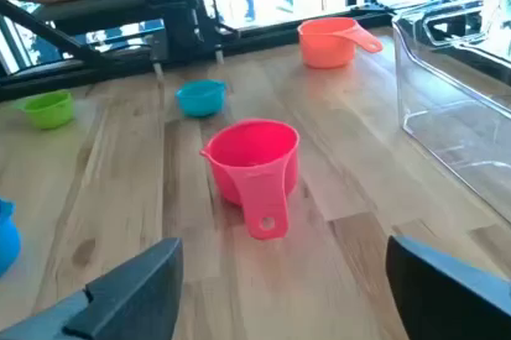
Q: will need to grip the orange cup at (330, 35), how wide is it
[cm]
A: 10.5
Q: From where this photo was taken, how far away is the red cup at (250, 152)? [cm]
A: 37.8
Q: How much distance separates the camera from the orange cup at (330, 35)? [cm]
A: 56.6
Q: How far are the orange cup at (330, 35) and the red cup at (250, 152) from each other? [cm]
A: 28.5
